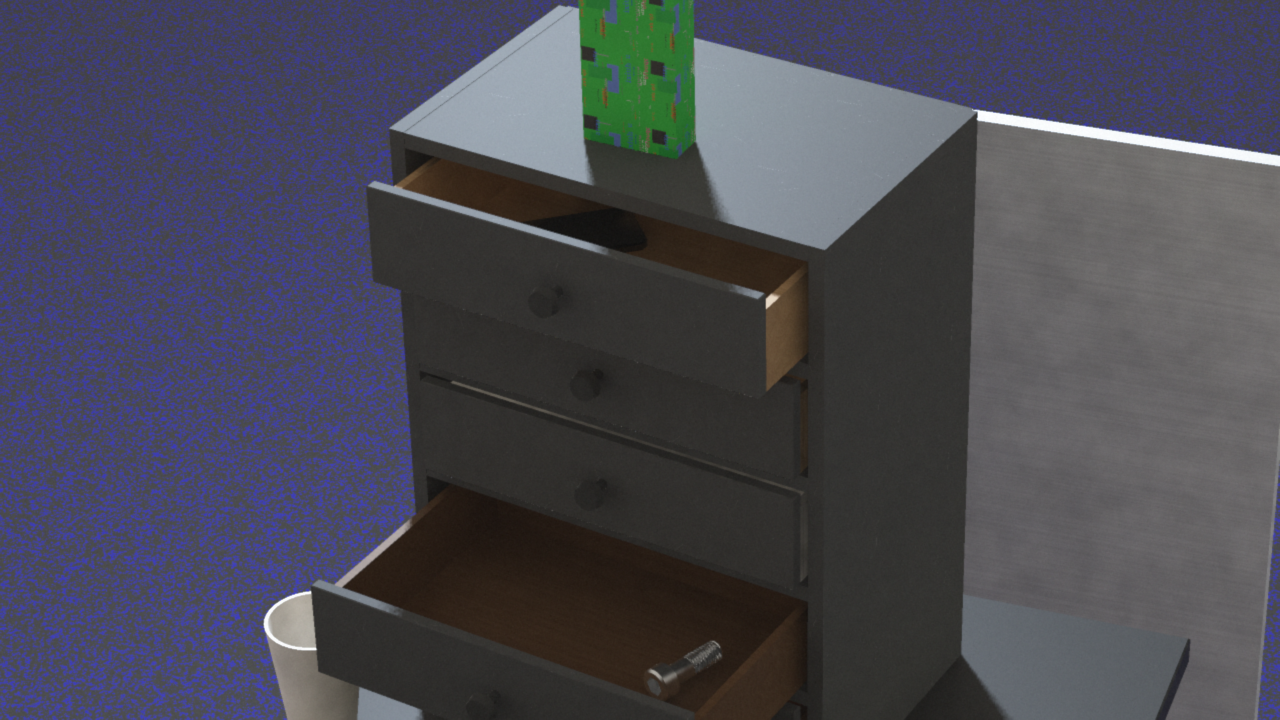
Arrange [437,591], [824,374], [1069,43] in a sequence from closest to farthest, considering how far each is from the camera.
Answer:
1. [824,374]
2. [437,591]
3. [1069,43]

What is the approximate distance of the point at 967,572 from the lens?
3845 millimetres

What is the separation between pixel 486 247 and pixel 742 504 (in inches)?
12.29

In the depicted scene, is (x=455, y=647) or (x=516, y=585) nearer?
(x=455, y=647)

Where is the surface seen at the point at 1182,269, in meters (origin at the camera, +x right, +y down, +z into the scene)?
(0.548, -0.091, 3.555)

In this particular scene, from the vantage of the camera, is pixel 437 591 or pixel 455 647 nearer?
pixel 455 647

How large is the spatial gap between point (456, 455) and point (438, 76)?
10.794 ft

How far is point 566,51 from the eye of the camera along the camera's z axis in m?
3.149

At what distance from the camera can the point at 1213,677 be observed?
3.799 metres

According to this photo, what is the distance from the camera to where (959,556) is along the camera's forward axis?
326.9 cm

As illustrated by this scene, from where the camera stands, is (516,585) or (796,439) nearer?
(796,439)

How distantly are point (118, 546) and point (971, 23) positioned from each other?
2.142 metres

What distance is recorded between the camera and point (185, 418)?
5.434 m

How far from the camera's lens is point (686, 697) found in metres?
3.077

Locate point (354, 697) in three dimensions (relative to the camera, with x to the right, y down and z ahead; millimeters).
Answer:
(-263, 311, 3243)

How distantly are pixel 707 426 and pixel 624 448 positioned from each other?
0.320 feet

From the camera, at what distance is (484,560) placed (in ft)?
10.699

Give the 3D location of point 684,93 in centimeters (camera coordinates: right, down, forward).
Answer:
(3.7, -22.4, 295.6)

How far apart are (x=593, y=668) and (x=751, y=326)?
1.436 feet

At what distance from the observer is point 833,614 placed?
10.002 feet

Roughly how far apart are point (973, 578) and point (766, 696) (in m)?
0.855

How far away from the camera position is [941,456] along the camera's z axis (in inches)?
124.68

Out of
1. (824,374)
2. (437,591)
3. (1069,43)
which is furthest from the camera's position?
(1069,43)
